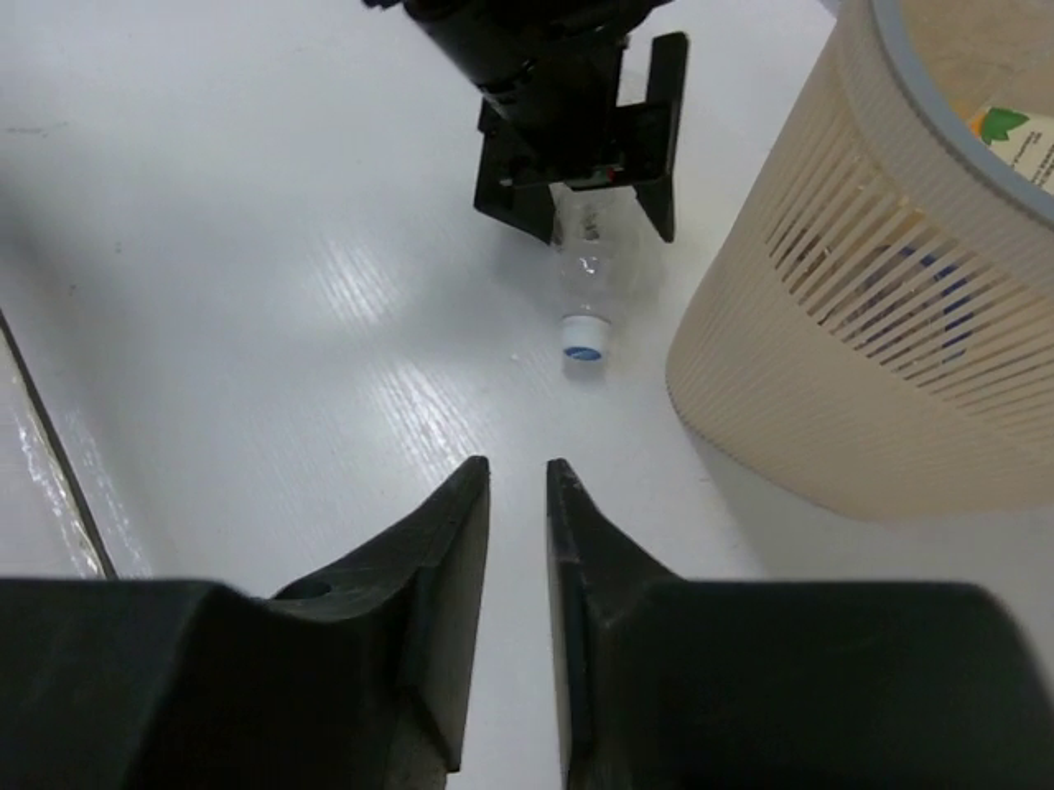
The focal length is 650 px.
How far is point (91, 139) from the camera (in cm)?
47.8
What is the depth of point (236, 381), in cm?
42.9
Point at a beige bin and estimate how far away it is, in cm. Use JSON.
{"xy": [862, 353], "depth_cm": 24.3}
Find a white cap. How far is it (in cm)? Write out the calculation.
Position in the image: (583, 333)
Edges: (562, 334), (607, 341)
Apparent size = sqrt((607 - 562)^2 + (341 - 334)^2) = 46 px
Physical size ≈ 3.0 cm
Distance = focal length * physical size / apparent size = 650 * 3.0 / 46 = 42.4 cm
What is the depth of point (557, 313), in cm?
46.2
